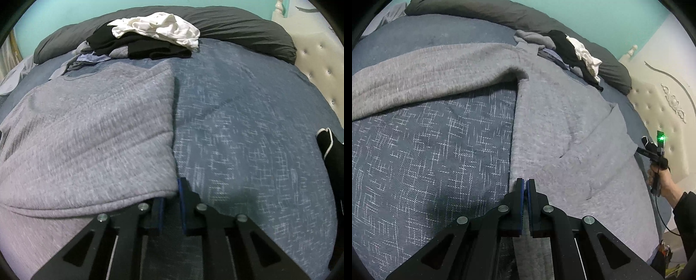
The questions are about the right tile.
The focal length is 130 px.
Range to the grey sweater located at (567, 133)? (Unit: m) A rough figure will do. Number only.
0.21
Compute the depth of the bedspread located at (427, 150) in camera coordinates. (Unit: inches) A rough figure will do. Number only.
4
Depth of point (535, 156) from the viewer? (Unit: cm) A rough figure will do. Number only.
15
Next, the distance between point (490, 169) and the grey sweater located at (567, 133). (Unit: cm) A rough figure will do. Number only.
14
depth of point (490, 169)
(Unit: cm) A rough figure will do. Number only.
13
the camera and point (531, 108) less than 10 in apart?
Yes
